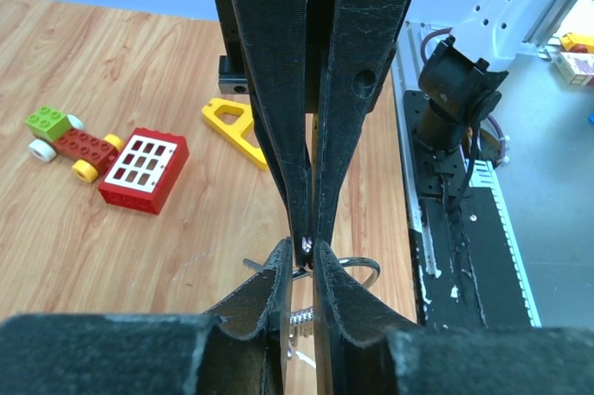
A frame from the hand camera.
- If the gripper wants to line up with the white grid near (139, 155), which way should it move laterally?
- left
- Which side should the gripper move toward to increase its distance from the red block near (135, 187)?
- right
